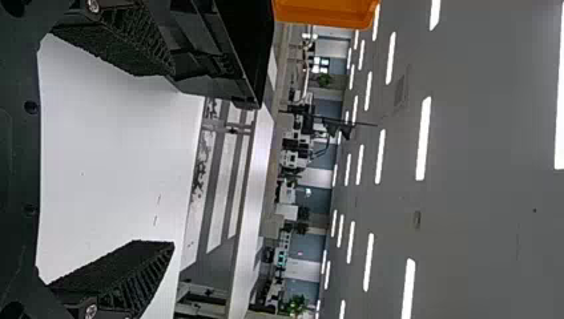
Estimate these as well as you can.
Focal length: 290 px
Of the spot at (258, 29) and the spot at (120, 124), the spot at (258, 29) is higher.
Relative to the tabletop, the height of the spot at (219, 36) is 137 millimetres.
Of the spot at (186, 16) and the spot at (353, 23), the spot at (353, 23) is higher.
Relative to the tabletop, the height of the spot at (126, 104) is 0 millimetres.
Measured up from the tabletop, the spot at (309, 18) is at 210 millimetres.
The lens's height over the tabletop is 245 millimetres.
